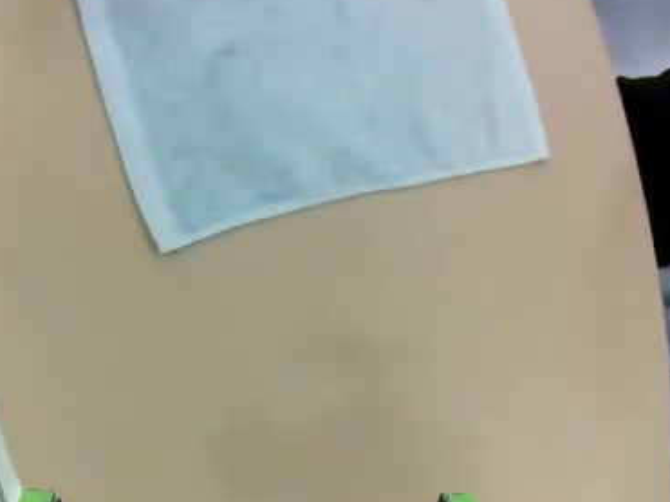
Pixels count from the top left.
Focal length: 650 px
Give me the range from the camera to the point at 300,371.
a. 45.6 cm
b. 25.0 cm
a
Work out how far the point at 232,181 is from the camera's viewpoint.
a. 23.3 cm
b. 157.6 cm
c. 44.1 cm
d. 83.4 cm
c
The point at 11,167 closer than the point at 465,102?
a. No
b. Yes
b
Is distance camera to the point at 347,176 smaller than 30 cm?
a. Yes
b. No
b
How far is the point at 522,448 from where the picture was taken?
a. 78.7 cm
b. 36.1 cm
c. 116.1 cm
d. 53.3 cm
d
